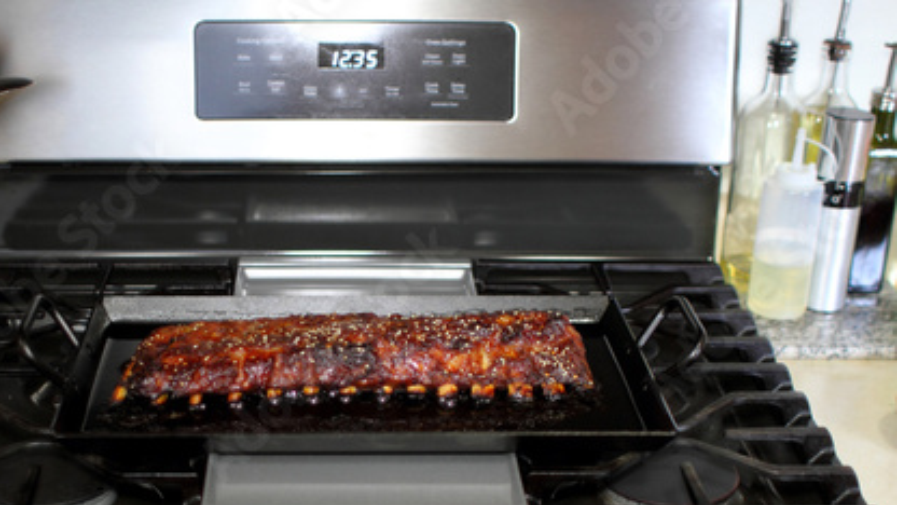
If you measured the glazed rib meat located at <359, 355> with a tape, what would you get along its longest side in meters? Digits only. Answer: 0.36
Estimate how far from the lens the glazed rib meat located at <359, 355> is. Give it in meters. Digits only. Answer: 1.41
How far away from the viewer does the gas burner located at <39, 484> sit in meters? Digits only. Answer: 1.34
